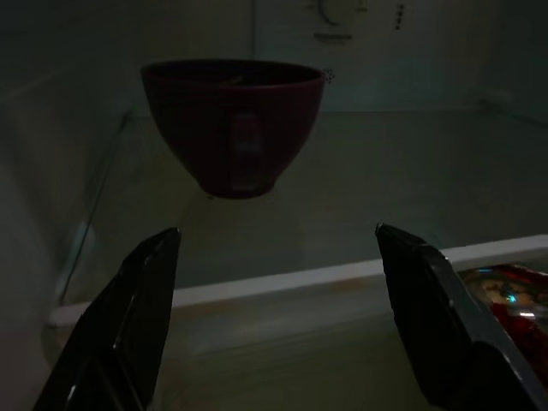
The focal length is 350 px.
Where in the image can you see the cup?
(232, 120)

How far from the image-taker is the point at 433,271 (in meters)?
0.07

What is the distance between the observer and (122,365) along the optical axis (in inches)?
2.61

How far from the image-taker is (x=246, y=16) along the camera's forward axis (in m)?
0.34

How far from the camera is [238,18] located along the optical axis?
34.0 cm

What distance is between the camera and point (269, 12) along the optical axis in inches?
13.67

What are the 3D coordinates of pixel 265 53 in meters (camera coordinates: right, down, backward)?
(-0.012, -0.159, -0.366)

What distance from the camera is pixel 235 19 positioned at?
0.34 m

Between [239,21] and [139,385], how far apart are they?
34.8cm

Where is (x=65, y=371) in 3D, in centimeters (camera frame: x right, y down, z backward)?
(-3.6, 2.9, -5.9)

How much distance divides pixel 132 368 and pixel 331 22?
38.7cm

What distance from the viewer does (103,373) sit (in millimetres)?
64

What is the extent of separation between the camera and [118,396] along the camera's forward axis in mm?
67
